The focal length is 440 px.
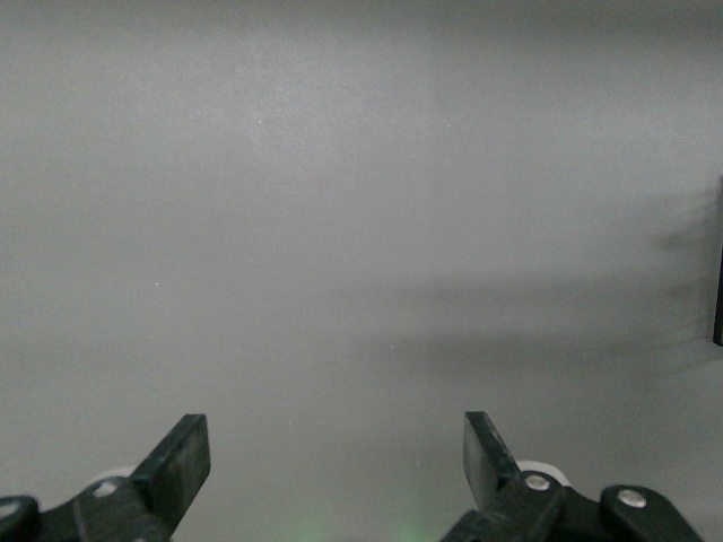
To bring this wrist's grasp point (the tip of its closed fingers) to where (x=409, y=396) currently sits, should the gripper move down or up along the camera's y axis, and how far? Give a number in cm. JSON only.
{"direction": "down", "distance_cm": 10.6}

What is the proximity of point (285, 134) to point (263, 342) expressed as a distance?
27.3cm

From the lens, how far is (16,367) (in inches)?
24.01

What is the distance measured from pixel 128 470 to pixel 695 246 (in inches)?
33.17

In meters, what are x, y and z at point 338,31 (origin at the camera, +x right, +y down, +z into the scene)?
(-0.031, -0.286, 0.508)

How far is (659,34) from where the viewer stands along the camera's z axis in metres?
0.502

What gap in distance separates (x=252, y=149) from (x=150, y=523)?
506mm

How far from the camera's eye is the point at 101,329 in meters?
0.595

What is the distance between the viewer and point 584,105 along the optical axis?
520 millimetres

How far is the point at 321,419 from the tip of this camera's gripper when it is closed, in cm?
47.8

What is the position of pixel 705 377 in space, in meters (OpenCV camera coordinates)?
(0.466, 0.139, 0.593)

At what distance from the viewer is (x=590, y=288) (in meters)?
0.569

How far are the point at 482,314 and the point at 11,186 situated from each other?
0.630 metres

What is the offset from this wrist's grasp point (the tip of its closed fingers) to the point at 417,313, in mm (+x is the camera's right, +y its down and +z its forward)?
(80, -13, 417)

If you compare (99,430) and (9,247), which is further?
(99,430)

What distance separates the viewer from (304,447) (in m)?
0.629

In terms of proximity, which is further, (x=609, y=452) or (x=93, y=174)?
(x=609, y=452)

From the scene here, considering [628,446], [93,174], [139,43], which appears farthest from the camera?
[628,446]

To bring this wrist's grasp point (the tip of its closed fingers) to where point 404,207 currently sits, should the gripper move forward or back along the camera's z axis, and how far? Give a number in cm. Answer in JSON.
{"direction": "forward", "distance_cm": 38.6}

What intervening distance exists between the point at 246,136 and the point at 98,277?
275 mm

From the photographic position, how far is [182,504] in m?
0.130

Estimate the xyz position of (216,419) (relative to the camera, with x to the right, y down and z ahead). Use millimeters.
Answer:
(-212, 205, 621)

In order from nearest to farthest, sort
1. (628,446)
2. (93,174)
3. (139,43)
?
(139,43) → (93,174) → (628,446)

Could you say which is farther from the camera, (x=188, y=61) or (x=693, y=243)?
(x=693, y=243)

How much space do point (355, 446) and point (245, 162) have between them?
418 millimetres

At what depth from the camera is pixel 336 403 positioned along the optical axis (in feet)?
2.010

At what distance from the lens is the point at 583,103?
0.519 meters
